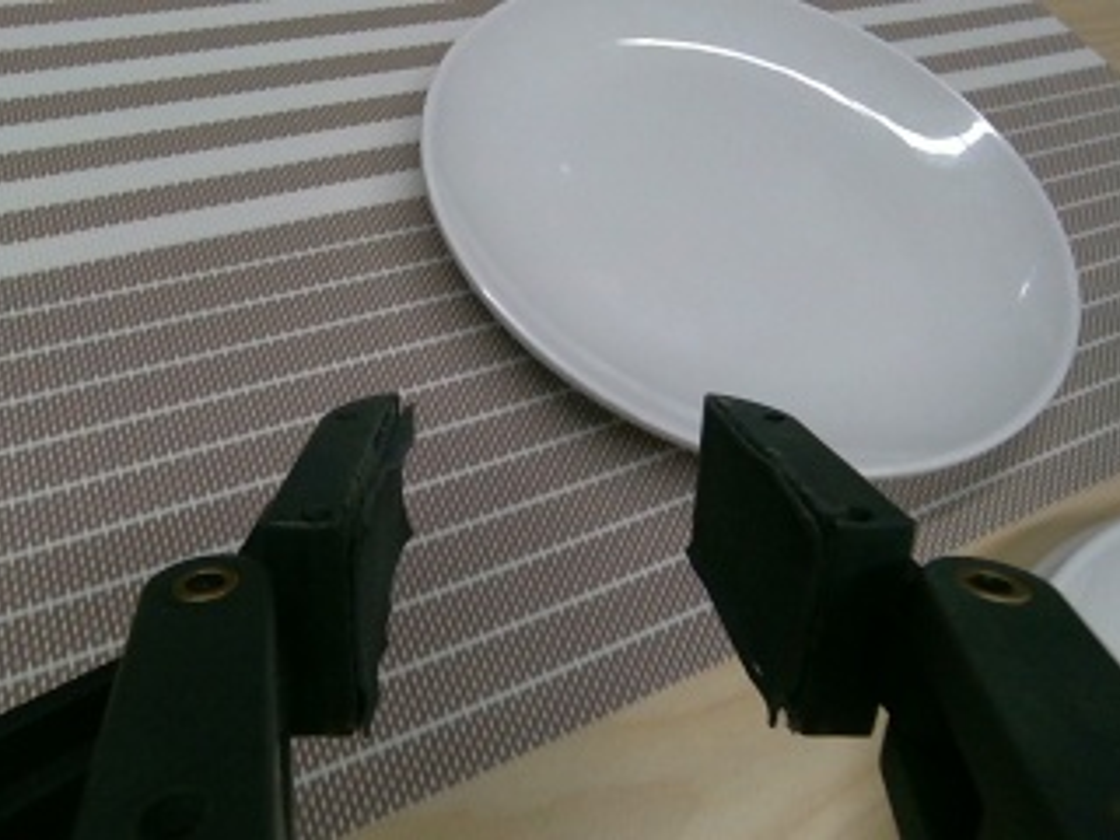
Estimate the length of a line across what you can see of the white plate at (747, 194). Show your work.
Physical size ≈ 19.7 cm
Opposite edges: (425, 169), (1077, 280)
Size in the image = √((1077 − 425)² + (280 − 169)²) = 661 px
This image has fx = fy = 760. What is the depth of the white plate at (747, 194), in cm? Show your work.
Distance = focal length × physical size ÷ size in the image = 760 × 19.7 ÷ 661 = 22.7 cm
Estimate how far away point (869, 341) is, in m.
0.223
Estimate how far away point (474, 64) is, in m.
0.238
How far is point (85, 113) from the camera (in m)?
0.223
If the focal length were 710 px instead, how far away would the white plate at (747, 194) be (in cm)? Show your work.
Distance = focal length × physical size ÷ size in the image = 710 × 19.7 ÷ 661 = 21.2 cm
